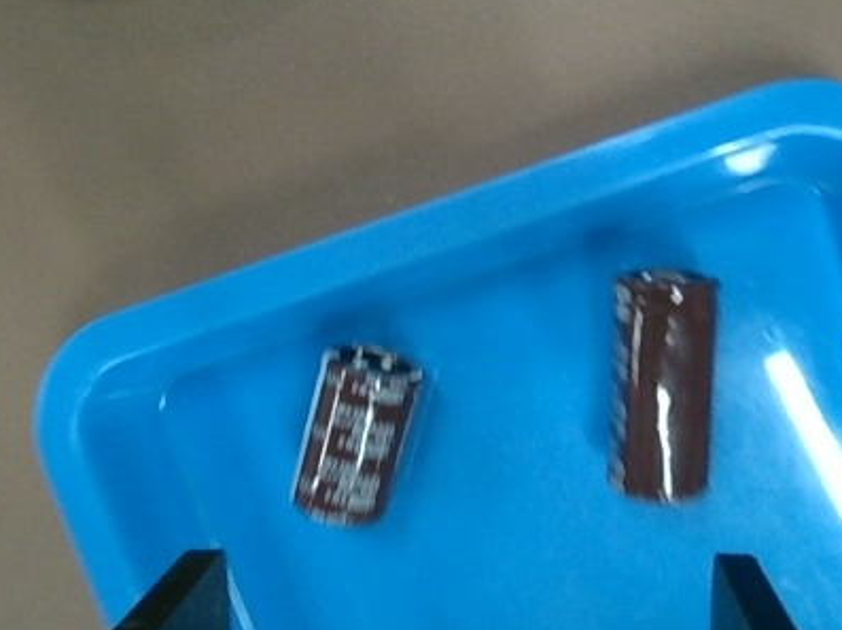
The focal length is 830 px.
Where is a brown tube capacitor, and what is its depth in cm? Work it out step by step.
Pixel: (664, 308)
Opposite edges: (659, 501), (667, 270)
Size in the image = √((667 − 659)² + (501 − 270)²) = 231 px
True size ≈ 6.5 cm
Distance = focal length × true size / size in the image = 830 × 6.5 / 231 = 23.4 cm
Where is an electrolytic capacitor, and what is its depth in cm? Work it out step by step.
Pixel: (367, 385)
Opposite edges: (309, 425), (402, 447)
Size in the image = √((402 − 309)² + (447 − 425)²) = 96 px
True size ≈ 2.7 cm
Distance = focal length × true size / size in the image = 830 × 2.7 / 96 = 23.3 cm
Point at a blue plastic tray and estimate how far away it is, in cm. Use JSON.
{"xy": [512, 626], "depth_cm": 26.9}
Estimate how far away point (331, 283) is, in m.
0.227
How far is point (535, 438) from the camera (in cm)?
25.9
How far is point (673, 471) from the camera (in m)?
0.229
